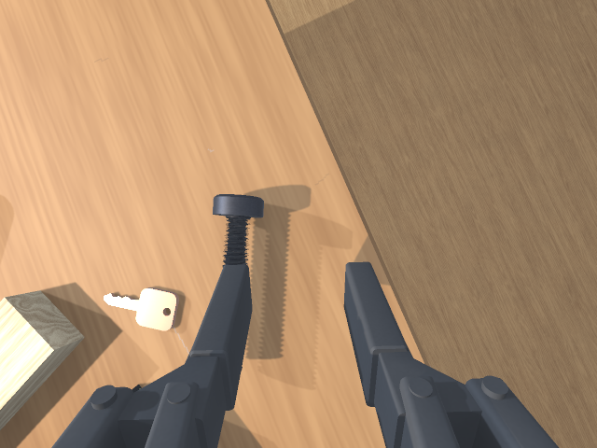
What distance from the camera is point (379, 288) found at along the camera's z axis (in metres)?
0.101

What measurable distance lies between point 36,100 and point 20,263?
86 mm

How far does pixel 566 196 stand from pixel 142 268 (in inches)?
42.46

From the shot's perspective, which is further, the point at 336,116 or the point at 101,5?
the point at 336,116

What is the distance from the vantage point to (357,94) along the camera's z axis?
94.2 centimetres

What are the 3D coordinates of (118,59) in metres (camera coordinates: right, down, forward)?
(-0.093, -0.085, 0.170)

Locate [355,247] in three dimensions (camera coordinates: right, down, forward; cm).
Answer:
(2.7, 1.1, 15.7)

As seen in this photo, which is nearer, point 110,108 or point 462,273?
point 110,108

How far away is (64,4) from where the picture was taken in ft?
0.571

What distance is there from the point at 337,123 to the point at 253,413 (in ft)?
2.894

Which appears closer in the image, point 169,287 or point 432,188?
point 169,287

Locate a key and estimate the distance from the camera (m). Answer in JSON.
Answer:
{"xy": [149, 307], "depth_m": 0.161}

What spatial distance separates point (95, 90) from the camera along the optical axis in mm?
171

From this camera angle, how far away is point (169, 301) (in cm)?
16.1

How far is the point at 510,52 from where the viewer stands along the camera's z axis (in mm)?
909

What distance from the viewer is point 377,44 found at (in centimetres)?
94.2

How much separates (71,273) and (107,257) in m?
0.021

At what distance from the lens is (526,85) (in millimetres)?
903
